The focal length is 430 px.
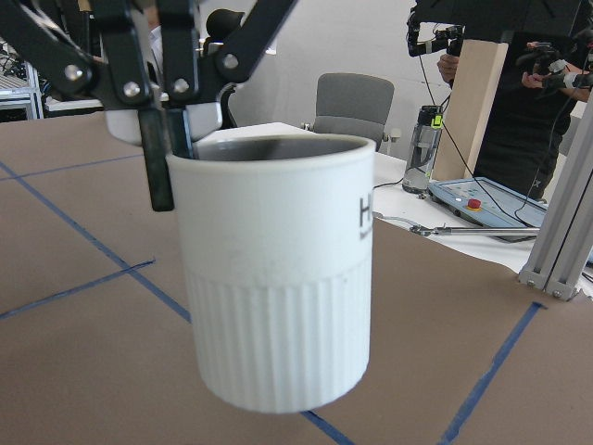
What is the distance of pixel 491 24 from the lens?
3.582 feet

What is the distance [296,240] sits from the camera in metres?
0.16

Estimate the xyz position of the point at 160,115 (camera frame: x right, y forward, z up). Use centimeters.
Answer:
(-5.5, 17.1, 4.2)

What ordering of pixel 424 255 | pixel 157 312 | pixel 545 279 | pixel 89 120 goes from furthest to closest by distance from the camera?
pixel 89 120 > pixel 424 255 > pixel 545 279 > pixel 157 312

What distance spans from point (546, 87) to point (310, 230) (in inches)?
53.61

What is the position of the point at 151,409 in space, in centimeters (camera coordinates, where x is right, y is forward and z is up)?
(-12.3, 36.2, -15.9)

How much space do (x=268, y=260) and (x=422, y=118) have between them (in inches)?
41.06

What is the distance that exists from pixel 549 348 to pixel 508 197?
0.72m

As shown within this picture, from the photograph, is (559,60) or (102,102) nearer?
(102,102)

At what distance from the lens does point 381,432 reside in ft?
1.19

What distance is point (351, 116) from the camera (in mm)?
2463

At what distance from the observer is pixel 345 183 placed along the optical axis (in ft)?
0.52

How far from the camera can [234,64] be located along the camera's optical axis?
17.1 centimetres

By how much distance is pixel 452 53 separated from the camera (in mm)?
1203

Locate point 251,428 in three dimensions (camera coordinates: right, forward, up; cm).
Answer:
(-3.8, 35.3, -17.1)

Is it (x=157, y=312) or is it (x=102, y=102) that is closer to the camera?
(x=102, y=102)

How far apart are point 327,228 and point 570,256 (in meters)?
0.51

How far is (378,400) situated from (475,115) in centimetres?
100.5

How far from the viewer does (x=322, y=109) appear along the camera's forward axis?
2.50 meters

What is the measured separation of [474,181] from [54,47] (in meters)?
1.21

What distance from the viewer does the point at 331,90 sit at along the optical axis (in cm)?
244.7

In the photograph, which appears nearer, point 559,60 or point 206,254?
point 206,254

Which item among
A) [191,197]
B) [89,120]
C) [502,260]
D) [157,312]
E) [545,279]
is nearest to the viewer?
[191,197]
